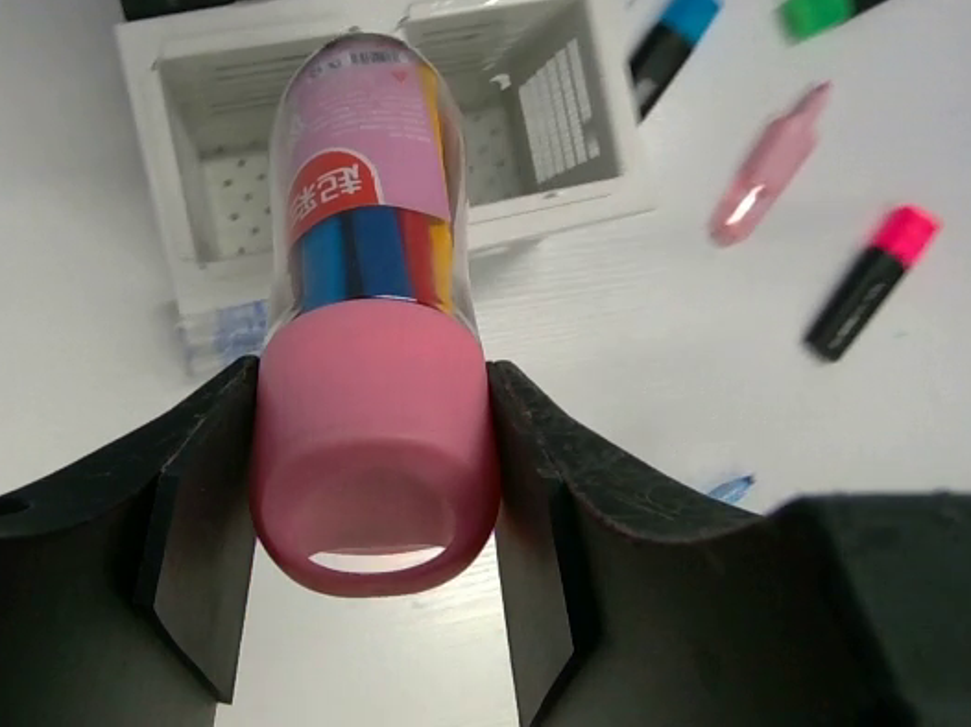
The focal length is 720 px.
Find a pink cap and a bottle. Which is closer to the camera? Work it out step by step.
Pink cap: pixel (907, 233), depth: about 43.3 cm
Bottle: pixel (373, 441), depth: about 11.1 cm
Comparison: 11.1 < 43.3
Closer: bottle
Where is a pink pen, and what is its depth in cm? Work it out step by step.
Location: (783, 146)
Edge pixels: (720, 243), (826, 84)
Size in the image = sqrt((826 - 720)^2 + (243 - 84)^2) = 191 px
Real size: about 11.9 cm
Depth = focal length * real size / size in the image = 720 * 11.9 / 191 = 44.9 cm
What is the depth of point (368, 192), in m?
0.146
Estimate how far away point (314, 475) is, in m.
0.114
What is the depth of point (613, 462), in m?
0.090
